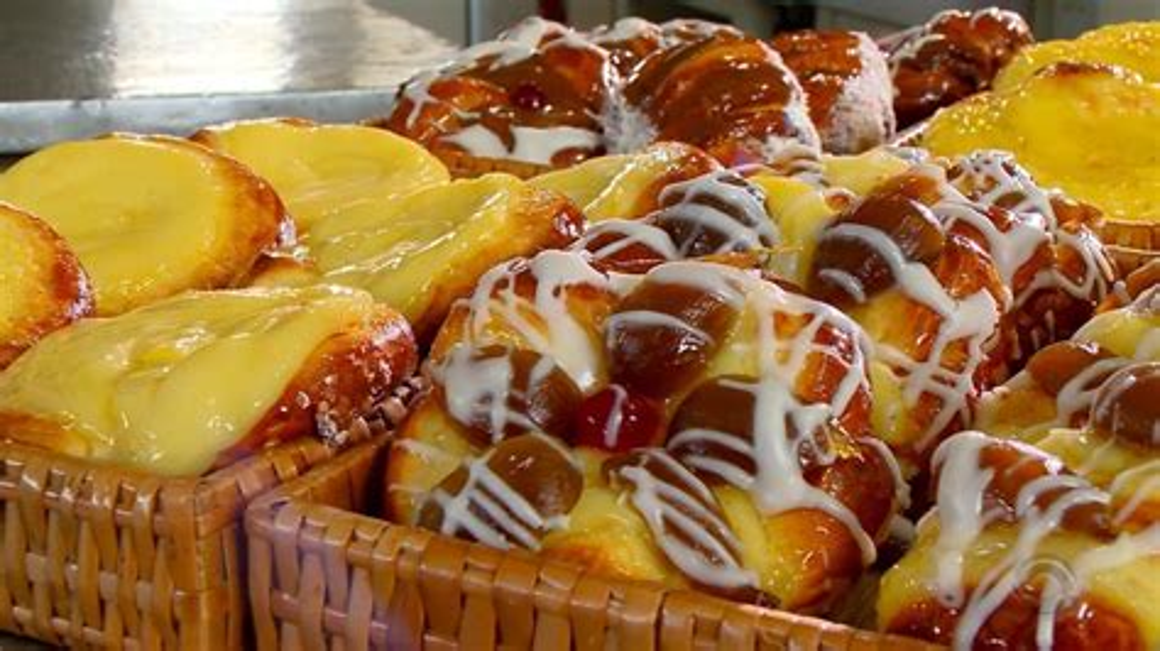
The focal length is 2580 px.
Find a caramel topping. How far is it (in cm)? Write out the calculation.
Position in the image: (507, 495)
Endpoints: (419, 522), (578, 471)
Span in pixels = √((578 − 419)² + (522 − 471)²) = 167 px
True span ≈ 4.0 cm
Depth = focal length × true span / span in pixels = 2580 × 4.0 / 167 = 61.8 cm
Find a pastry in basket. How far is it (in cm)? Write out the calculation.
Position in the image: (652, 429)
Endpoints: (427, 395), (892, 468)
Span in pixels = √((892 − 427)² + (468 − 395)²) = 471 px
True span ≈ 11.5 cm
Depth = focal length × true span / span in pixels = 2580 × 11.5 / 471 = 63.0 cm
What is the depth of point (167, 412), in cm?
66.0
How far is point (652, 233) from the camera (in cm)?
72.0
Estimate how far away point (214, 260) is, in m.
0.767
